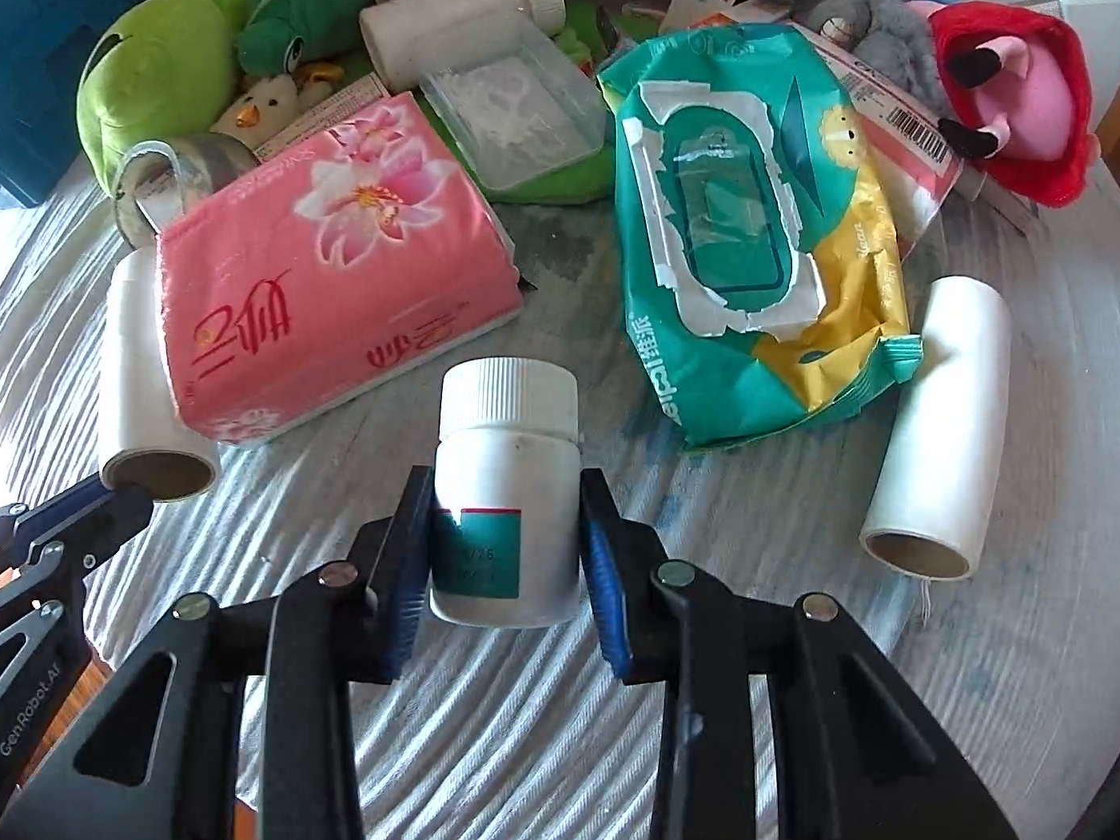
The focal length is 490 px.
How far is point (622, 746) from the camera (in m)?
0.112
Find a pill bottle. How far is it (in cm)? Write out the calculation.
Pixel: (506, 495)
Opposite edges: (435, 493), (579, 493)
Apparent size = 579 - 435 = 144 px
Actual size: about 3.1 cm
Distance = focal length * actual size / apparent size = 490 * 3.1 / 144 = 10.5 cm
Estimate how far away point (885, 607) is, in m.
0.113
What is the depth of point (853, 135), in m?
0.126
